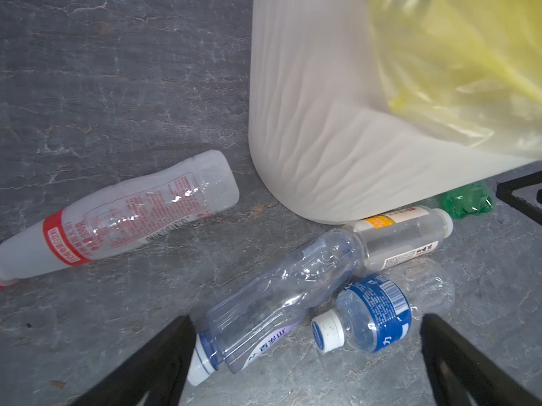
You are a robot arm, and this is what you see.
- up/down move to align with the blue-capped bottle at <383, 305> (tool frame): down 9.7 cm
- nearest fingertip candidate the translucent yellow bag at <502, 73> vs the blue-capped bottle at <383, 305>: the translucent yellow bag
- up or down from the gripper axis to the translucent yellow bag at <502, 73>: up
